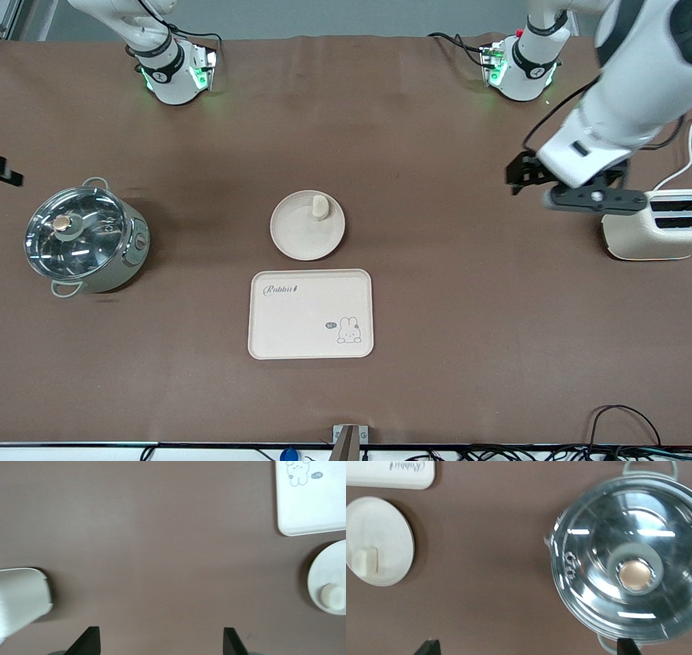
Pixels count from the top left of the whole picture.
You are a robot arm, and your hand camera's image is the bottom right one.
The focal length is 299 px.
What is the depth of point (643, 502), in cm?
47.9
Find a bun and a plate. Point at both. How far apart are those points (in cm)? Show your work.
Bun: pixel (366, 562), depth ≈ 67.2 cm
Plate: pixel (384, 530), depth ≈ 66.3 cm
Gap in the image plane ≈ 8.7 cm
Depth gap = 67.2 − 66.3 = 0.9 cm
Total distance = √(gap in the image plane² + depth gap²) = √(8.7² + 0.9²) = 8.7 cm
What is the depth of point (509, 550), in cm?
60.1
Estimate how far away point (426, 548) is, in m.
0.649
